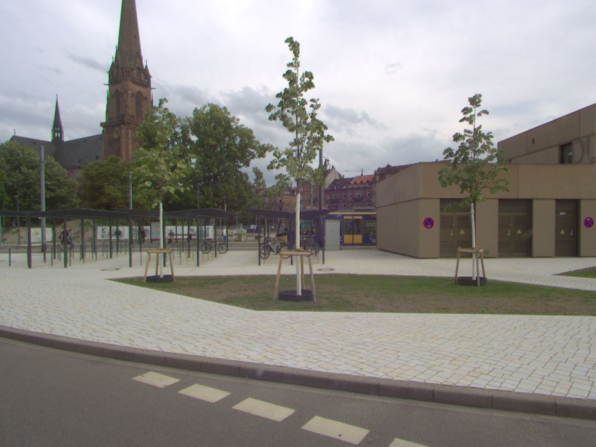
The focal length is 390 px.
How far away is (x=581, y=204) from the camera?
18.9m

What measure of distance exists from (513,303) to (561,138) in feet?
57.5

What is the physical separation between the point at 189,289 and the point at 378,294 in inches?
210

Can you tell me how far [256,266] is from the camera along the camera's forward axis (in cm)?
1786

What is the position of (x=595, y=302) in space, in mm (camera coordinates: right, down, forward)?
(6681, 1708, 8347)

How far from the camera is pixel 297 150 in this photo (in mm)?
9958

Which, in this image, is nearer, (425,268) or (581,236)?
(425,268)

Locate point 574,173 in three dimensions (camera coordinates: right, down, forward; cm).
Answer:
(1390, -240, 1882)

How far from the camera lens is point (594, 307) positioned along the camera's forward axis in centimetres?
780

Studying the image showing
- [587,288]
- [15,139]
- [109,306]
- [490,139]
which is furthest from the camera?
[15,139]

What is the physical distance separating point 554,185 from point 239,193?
48.3 m

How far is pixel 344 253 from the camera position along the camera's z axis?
23.7 meters

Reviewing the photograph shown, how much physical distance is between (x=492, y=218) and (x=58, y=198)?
7720 cm

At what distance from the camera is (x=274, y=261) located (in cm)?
1965

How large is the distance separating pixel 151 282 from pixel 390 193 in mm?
15749

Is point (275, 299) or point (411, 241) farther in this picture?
point (411, 241)

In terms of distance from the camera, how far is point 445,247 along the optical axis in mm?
18939

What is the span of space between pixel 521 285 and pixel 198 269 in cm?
1229

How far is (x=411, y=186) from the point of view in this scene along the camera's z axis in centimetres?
1984

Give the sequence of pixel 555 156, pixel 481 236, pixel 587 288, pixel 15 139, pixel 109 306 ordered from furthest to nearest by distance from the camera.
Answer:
pixel 15 139
pixel 555 156
pixel 481 236
pixel 587 288
pixel 109 306

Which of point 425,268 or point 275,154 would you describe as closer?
point 275,154

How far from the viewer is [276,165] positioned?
33.1 feet

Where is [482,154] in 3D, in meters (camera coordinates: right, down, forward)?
(5.71, -2.07, 11.76)
